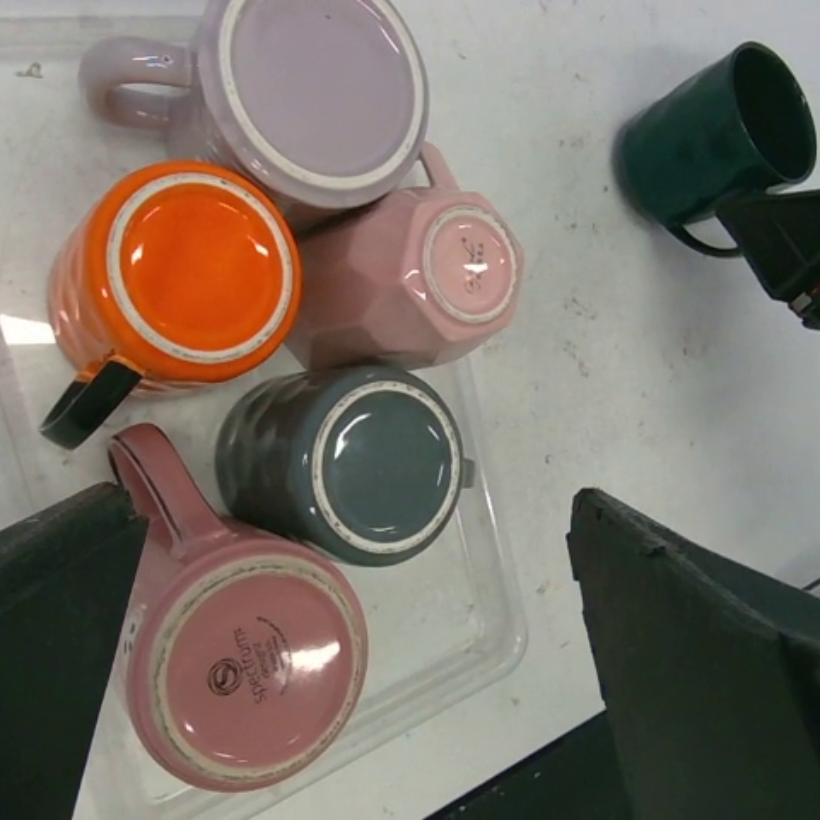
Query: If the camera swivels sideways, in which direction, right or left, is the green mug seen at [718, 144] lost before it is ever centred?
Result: left
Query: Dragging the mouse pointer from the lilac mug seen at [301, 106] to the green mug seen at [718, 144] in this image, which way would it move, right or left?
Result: right
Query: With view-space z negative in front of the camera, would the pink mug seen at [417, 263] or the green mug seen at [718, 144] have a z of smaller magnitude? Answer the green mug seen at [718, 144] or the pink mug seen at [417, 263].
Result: the pink mug
